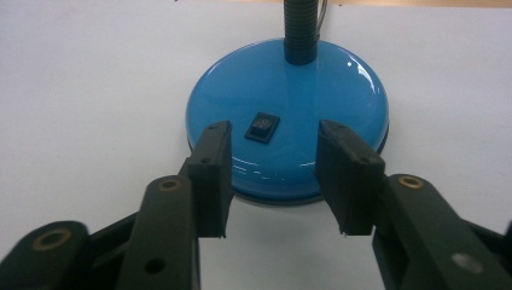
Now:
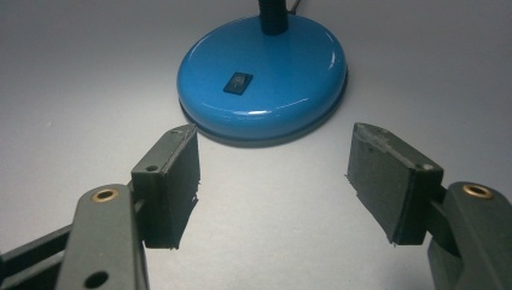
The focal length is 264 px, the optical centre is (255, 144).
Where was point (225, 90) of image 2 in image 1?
[247, 136]
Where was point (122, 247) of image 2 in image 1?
on the gripper
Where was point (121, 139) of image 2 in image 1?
[117, 187]
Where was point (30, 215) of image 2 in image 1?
out of view
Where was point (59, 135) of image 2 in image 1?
[42, 179]
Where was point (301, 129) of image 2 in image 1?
hidden
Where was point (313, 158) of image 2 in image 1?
hidden
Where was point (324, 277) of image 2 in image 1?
out of view
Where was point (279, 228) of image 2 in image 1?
out of view
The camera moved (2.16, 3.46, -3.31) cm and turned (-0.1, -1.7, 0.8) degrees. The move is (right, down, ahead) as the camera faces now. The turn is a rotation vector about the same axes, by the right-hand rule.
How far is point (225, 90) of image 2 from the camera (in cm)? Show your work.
Match in image 1: (247, 136)
Lens distortion: small
Without the rotation = (247, 136) rotated by (0.1, 1.7, -0.8) degrees = (255, 136)
Disparity in y = 136 − 90 = 46 px
Pixels from centre = 136 − 144 = -8 px
Depth = (focal length × move down − pixels from centre × move ahead) / disparity = (264 × 3.46 − (-8) × (-3.31)) / 46 = (913.44 − 26.48) / 46 = 886.96 / 46 = 19.3 cm
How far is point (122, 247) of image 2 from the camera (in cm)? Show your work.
Match in image 1: it moves with the camera, so can't triangulate
Depth by eye ≈ 5.3 cm
